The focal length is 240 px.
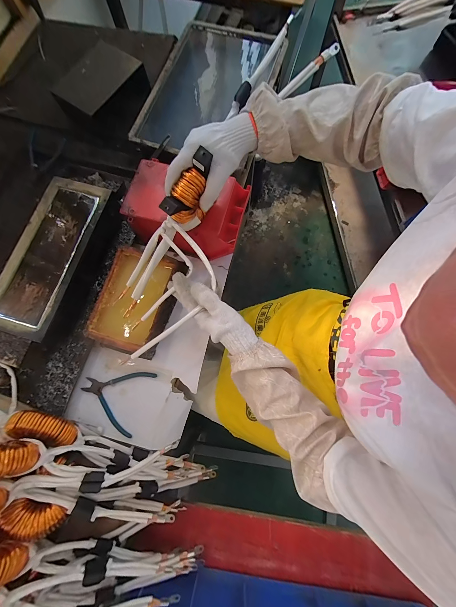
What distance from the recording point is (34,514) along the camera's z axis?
15.00 inches

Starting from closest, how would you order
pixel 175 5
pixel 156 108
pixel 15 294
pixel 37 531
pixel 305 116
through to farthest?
pixel 305 116 < pixel 37 531 < pixel 15 294 < pixel 156 108 < pixel 175 5

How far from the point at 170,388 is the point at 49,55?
1.09 meters

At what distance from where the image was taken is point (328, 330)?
44.2cm

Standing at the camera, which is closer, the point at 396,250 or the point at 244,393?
the point at 396,250

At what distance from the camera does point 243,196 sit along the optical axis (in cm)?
51.2

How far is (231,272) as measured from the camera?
138.8 centimetres

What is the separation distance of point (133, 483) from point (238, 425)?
218 mm

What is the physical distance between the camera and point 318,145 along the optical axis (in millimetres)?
345

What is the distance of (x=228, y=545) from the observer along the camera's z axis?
19.69 inches

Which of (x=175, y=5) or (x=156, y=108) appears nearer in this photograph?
(x=156, y=108)

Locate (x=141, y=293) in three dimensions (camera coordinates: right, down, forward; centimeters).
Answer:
(-16.8, -2.0, 46.1)

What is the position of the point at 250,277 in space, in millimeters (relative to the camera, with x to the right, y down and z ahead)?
(129, -151, 1397)

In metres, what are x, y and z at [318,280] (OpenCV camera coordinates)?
(0.518, -0.132, 1.372)

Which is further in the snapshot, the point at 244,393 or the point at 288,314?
the point at 288,314

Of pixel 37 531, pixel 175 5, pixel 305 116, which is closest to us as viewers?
pixel 305 116

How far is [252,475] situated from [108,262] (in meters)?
1.18

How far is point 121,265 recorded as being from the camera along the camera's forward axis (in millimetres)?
507

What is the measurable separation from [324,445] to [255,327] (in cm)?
31.3

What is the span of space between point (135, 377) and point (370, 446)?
0.43m

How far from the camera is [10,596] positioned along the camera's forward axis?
0.34 metres

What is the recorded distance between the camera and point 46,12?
2.646ft

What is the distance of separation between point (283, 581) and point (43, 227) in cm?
86.8
